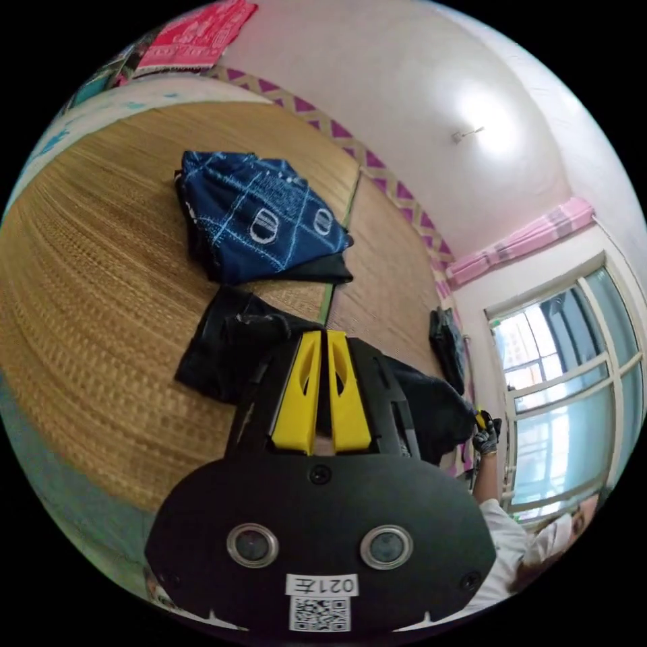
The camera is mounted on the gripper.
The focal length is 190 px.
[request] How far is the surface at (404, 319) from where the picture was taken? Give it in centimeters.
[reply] About 69.8 cm.
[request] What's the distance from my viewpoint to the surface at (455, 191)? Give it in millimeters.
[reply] Somewhere near 1352 mm.
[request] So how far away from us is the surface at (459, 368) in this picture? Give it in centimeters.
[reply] Maybe 78.8 cm.
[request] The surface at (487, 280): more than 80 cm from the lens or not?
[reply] yes
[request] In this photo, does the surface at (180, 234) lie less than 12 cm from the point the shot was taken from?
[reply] no
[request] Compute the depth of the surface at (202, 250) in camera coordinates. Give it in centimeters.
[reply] Close to 22.7 cm.
